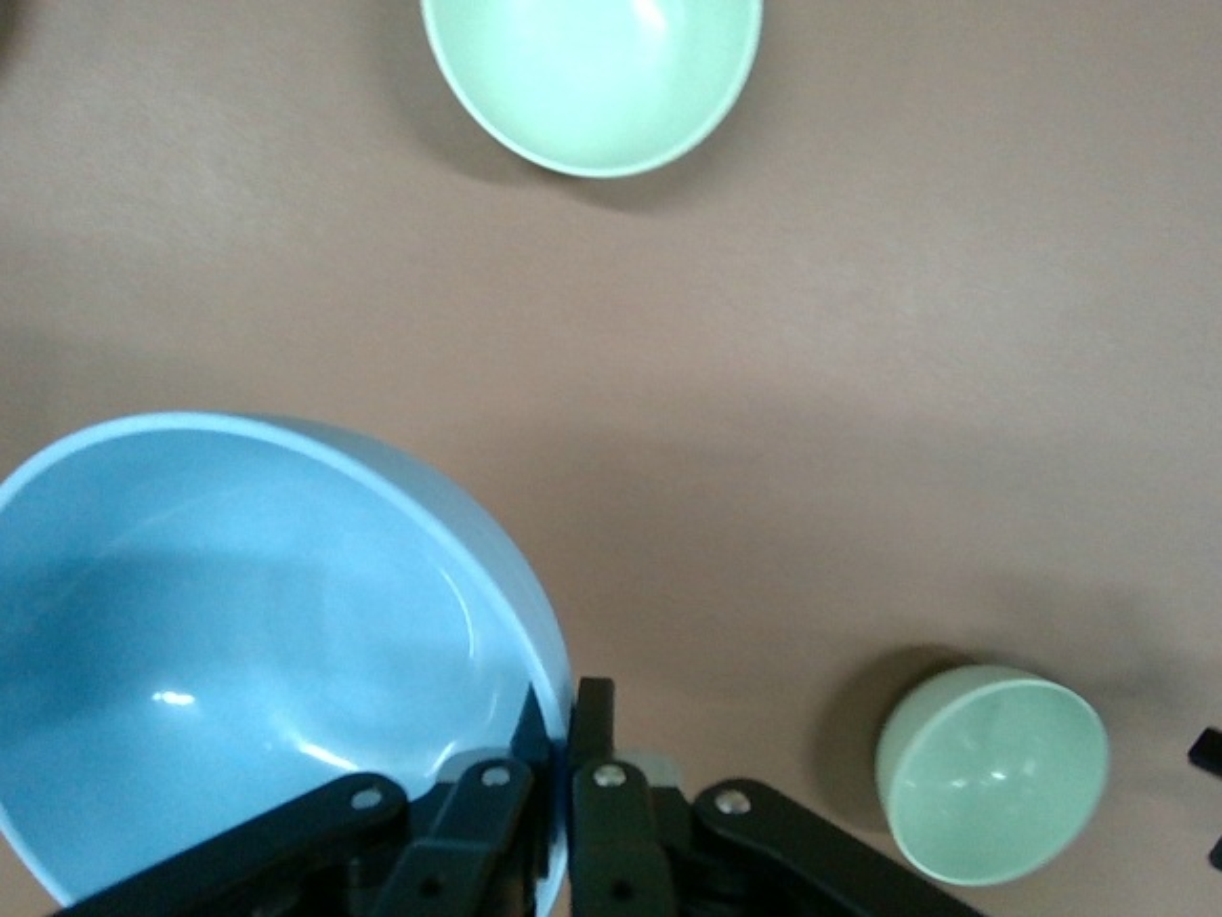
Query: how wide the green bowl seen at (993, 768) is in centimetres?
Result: 13.7 centimetres
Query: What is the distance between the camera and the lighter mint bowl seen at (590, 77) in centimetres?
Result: 33.6 centimetres
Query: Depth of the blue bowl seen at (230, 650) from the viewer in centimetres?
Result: 18.1 centimetres
